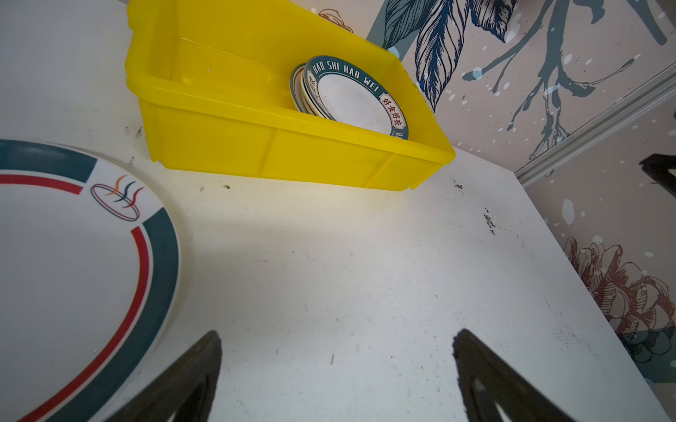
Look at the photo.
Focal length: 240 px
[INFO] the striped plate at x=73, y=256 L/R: left
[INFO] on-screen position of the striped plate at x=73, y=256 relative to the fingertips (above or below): above
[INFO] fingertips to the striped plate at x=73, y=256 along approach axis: 74 millimeters
